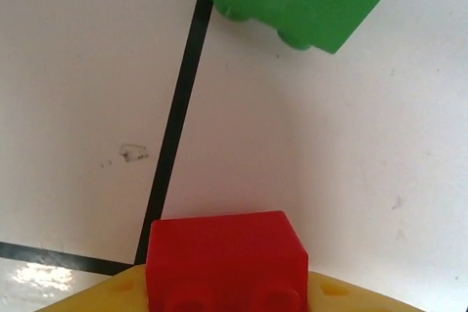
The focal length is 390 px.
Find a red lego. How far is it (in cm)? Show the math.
Location: (227, 275)
Endpoints: (148, 297), (305, 297)
Apparent size = 305 - 148 = 157 px
Real size ~ 3.0 cm
Depth = focal length * real size / apparent size = 390 * 3.0 / 157 = 7.5 cm
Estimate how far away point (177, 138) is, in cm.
9.4
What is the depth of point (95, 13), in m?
0.09
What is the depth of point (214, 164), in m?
0.10
